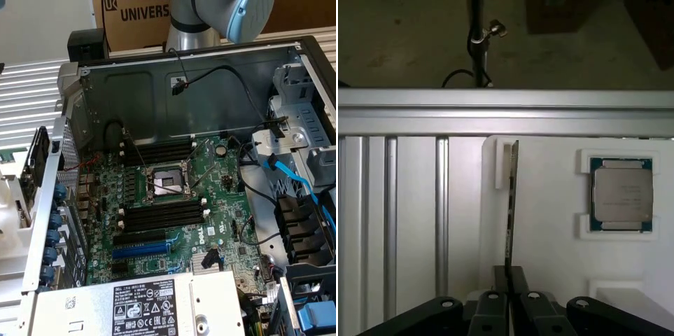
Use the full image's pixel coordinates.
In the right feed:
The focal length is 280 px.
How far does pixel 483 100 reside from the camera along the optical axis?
0.214 m

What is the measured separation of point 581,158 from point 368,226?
16.8 centimetres

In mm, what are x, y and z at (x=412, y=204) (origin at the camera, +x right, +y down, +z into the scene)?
(-72, 28, 207)

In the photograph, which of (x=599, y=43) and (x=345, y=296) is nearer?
(x=345, y=296)

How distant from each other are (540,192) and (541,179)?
0.033 ft

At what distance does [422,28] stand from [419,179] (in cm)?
106.9

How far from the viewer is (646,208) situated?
0.200 meters

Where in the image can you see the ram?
(510,209)

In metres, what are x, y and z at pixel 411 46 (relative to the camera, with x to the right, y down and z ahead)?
(-0.375, -0.483, 1.065)

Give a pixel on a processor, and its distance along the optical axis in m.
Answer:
(621, 193), 0.199 m

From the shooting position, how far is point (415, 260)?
0.205 metres

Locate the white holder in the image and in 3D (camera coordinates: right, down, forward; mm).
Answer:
(557,244), at (38, 57, 206)

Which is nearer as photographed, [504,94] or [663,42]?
[504,94]

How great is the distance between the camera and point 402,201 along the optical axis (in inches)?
8.15

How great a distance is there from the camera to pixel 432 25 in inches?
42.55

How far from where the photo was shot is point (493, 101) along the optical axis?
0.705 ft

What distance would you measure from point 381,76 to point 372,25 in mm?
221

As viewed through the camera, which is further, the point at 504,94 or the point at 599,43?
the point at 599,43

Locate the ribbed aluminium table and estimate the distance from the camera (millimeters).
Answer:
[348, 209], 202 millimeters

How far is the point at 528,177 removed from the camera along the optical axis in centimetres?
20.8

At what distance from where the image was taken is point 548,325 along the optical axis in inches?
3.29
